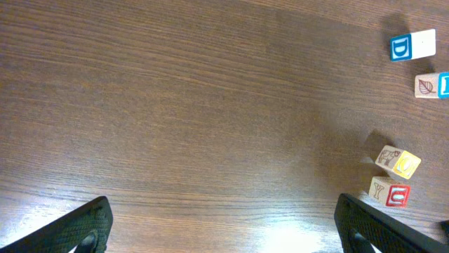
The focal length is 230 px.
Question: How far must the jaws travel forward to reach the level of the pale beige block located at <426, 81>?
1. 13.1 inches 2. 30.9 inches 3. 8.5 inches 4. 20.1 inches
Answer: 3. 8.5 inches

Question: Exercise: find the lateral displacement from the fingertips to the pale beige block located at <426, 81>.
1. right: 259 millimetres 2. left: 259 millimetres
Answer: 1. right: 259 millimetres

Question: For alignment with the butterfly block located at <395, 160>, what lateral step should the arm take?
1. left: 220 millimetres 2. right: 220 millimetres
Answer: 2. right: 220 millimetres

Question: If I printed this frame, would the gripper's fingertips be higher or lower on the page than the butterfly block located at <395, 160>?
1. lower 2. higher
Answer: 1. lower

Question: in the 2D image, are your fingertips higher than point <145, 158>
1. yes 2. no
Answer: 2. no

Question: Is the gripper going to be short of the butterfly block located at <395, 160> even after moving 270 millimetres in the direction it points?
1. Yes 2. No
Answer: 2. No

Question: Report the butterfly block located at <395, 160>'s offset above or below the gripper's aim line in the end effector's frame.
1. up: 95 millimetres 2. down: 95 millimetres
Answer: 2. down: 95 millimetres

